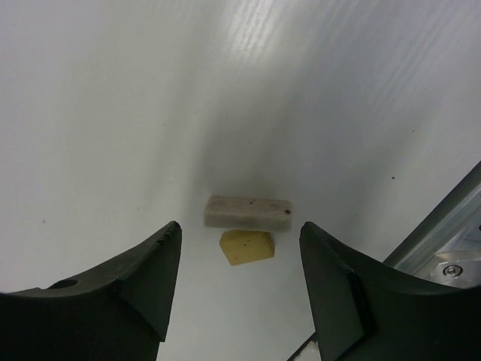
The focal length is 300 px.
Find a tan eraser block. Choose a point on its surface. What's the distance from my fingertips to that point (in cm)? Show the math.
Where the fingertips would meet: pixel (240, 229), depth ≈ 14.9 cm
Tan eraser block: pixel (243, 246), depth ≈ 19.4 cm
Forward = object depth - fingertip depth = 19.4 - 14.9 = 4.5 cm
Right of the fingertips ≈ 0.1 cm
Down from the fingertips ≈ 1.8 cm
Total distance = √(forward² + right² + down²) = √(4.5² + 0.1² + 1.8²) = 4.8 cm
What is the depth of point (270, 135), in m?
0.165
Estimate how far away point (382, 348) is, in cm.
6.5
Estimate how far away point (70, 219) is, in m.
0.221
